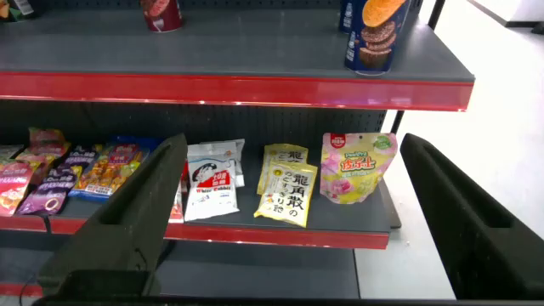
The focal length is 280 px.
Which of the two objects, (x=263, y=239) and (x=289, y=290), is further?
(x=289, y=290)

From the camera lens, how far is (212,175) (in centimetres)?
74.4

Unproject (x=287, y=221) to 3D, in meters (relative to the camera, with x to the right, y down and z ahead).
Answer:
(0.038, 0.161, 0.682)

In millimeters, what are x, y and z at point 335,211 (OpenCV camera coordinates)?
(163, 145, 724)

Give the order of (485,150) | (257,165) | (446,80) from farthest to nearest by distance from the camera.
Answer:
1. (485,150)
2. (257,165)
3. (446,80)

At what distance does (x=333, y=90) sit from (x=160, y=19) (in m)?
0.34

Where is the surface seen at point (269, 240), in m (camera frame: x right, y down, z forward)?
(-0.005, 0.213, 0.697)

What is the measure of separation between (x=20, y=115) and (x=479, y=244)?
1168 mm

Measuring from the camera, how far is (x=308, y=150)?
2.838 ft

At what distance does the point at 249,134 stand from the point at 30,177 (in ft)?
2.04

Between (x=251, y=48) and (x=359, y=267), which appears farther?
(x=359, y=267)

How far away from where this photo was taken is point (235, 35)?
0.49 metres

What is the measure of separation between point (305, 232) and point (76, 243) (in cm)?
64.6

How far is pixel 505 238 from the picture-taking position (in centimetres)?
7.4

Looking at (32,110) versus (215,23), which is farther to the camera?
(32,110)

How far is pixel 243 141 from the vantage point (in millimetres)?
862

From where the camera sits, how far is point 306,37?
47.2 cm

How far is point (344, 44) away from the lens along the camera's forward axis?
45.1 cm

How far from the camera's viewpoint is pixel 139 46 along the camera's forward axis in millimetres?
466

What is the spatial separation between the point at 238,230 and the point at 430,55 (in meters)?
0.54

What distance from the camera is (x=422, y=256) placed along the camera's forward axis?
3.719 ft

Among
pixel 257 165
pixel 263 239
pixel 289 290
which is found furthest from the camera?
pixel 289 290

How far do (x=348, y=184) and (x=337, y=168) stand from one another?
0.06 metres
